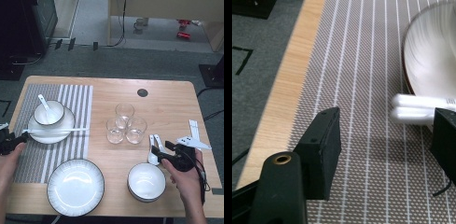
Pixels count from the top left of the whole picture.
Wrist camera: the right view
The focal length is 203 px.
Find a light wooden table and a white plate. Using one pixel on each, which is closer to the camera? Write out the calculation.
Light wooden table: pixel (283, 89), depth ≈ 14.8 cm
White plate: pixel (425, 60), depth ≈ 16.9 cm
Depths: 14.8 < 16.9
Answer: light wooden table
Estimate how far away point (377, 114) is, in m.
0.149
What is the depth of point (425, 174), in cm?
13.2
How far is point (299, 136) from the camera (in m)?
0.132
